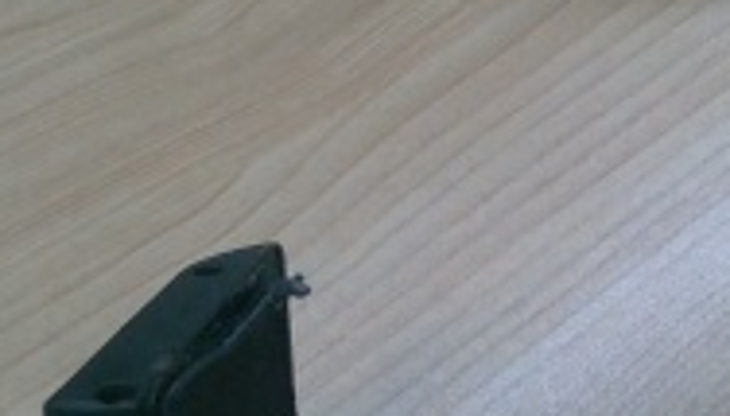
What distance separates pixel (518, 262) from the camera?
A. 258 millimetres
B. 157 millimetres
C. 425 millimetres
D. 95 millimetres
B
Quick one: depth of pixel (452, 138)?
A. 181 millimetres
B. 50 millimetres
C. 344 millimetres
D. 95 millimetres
A
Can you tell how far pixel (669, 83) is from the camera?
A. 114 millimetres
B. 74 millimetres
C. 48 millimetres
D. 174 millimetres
D
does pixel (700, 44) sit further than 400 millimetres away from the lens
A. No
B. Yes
A
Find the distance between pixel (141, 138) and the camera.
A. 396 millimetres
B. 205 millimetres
B
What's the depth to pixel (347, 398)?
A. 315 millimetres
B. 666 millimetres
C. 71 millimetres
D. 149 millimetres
D
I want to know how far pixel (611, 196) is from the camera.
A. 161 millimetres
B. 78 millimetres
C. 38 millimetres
A
